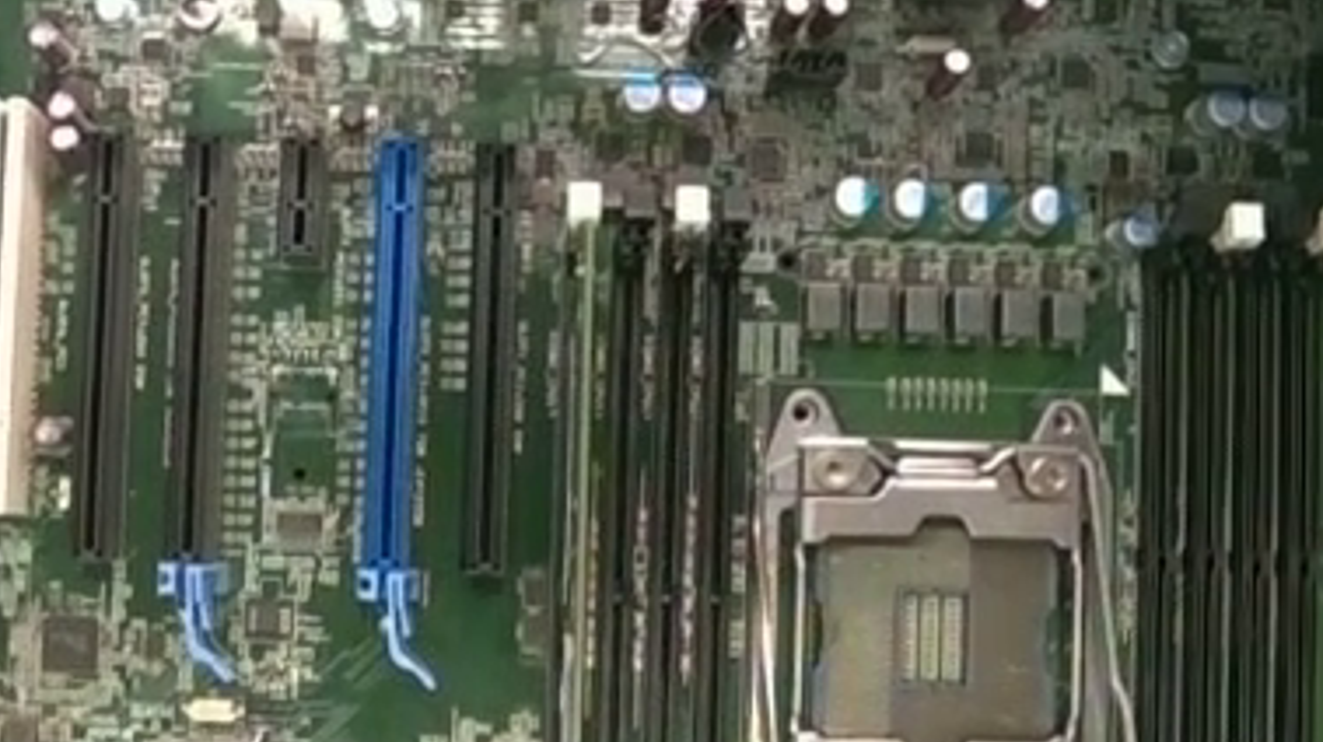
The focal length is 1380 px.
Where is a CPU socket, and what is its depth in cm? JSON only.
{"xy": [936, 701], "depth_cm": 29.2}
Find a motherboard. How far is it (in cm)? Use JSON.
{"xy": [596, 460], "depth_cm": 29.4}
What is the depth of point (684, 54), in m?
0.299
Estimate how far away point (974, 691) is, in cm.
29.2
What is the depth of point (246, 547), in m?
0.295
